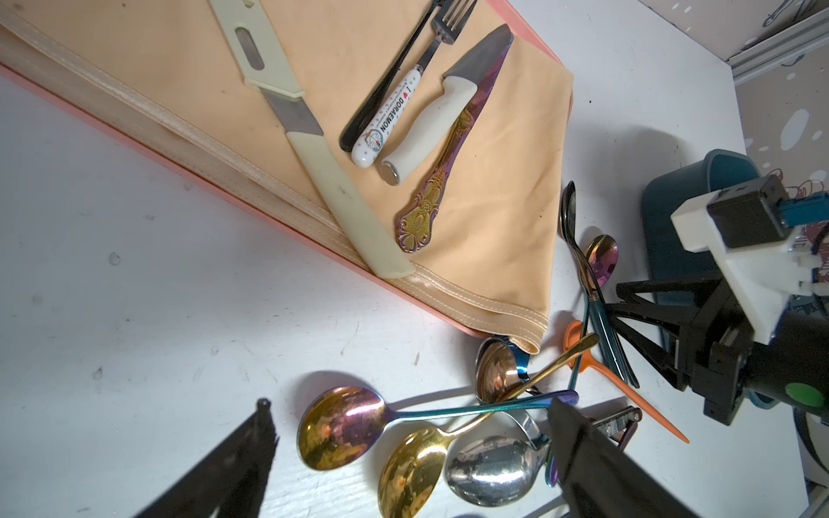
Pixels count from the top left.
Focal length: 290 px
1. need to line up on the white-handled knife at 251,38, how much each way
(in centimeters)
9.2cm left; 11.6cm up
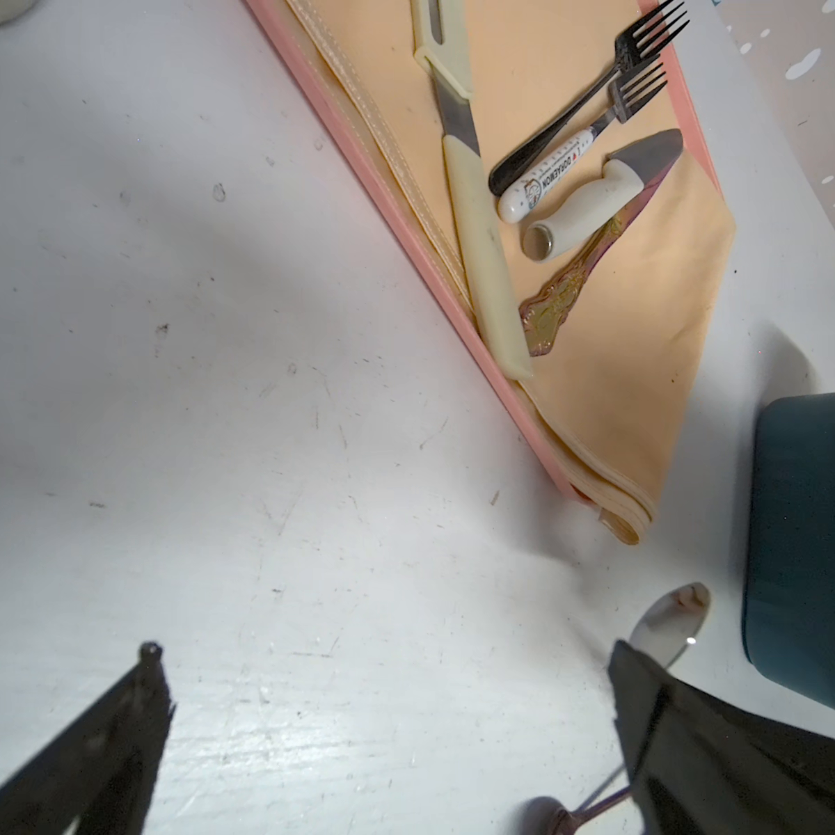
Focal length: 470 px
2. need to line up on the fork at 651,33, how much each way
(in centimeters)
16.4cm right; 15.3cm up
